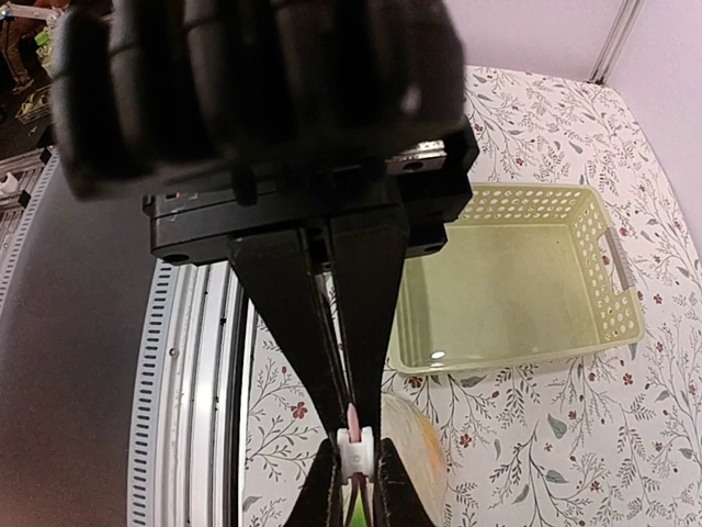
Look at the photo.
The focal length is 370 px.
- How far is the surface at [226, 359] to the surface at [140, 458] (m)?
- 0.168 metres.
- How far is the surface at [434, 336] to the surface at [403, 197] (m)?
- 0.326 metres.
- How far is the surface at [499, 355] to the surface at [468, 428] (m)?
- 0.092 metres.
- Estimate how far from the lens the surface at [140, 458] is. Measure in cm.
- 35.2 centimetres.
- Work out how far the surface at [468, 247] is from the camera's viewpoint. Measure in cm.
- 46.3 centimetres.
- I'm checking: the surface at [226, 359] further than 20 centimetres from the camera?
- Yes.
